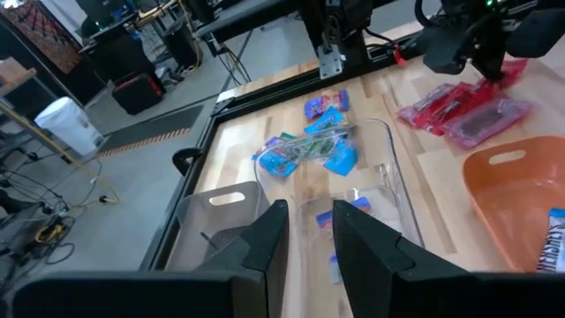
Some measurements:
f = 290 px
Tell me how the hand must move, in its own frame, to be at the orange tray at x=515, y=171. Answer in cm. Using the gripper's own axes, the move from the fingertips to the orange tray at x=515, y=171 is 24.1 centimeters right, 6.1 centimeters down and 19.2 centimeters forward.
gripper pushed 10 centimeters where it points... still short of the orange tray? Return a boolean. True
